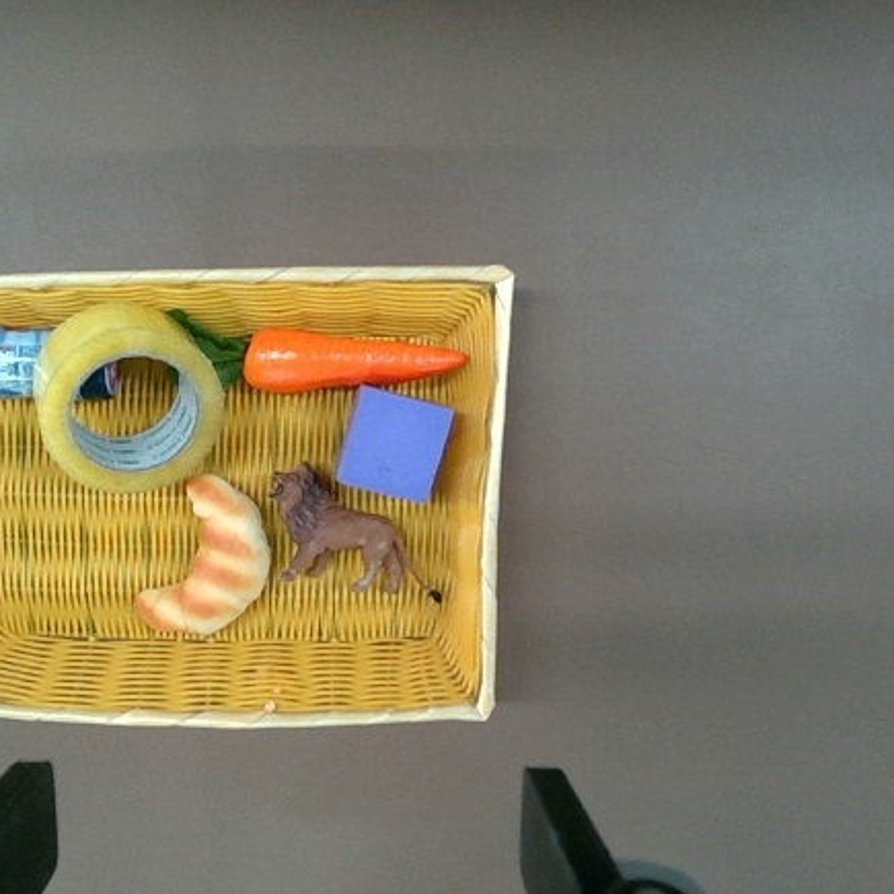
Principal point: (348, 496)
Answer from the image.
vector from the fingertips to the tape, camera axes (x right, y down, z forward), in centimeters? (-15.7, -11.3, 30.1)
